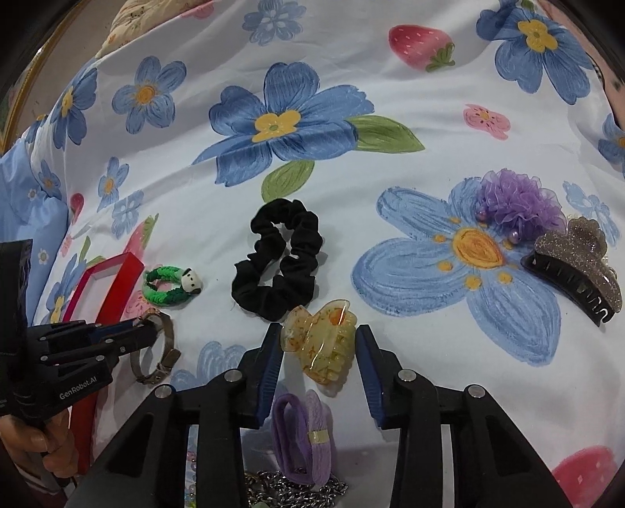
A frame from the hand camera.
- In this picture, how far from the camera is the yellow clip located at (320, 344), in metres? Leave out the unit.
= 0.112
- In this picture, how far from the camera is point (269, 145), in metres? Leave out the unit.
= 0.271
- In this picture, how far from the camera is point (268, 377), in metres? Leave out the unit.
= 0.081
- In this picture, how far from the camera is point (359, 200), in metres? Leave out the unit.
= 0.194
